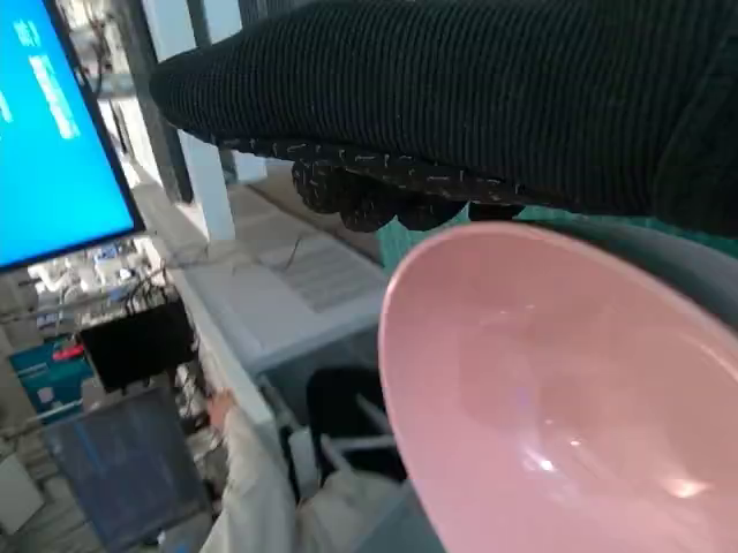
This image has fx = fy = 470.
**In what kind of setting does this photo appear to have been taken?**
A cluttered indoor workspace

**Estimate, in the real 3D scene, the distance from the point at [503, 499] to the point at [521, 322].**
Somewhere around 7.0 cm.

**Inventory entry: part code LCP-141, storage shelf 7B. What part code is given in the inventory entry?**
The part code given in the entry is LCP-141.

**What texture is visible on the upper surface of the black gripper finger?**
Fine parallel ribs

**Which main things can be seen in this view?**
A pink bowl, a black gripper finger, screens and a person's arm

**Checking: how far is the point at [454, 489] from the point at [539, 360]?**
Straight line: 5.9 cm.

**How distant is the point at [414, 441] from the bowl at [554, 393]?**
Looks like 5.1 cm.

